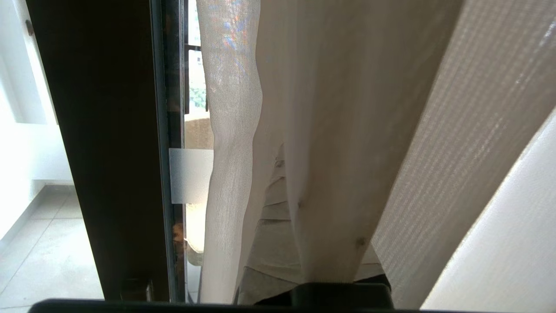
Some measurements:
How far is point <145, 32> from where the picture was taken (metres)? About 0.235 metres from the camera.
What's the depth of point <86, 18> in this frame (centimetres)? Looks like 22.4 centimetres.
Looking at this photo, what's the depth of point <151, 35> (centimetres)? 23.7 centimetres from the camera.
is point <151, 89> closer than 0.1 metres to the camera nope
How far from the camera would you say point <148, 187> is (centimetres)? Depth: 27.3 centimetres.
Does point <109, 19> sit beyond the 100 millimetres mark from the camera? yep
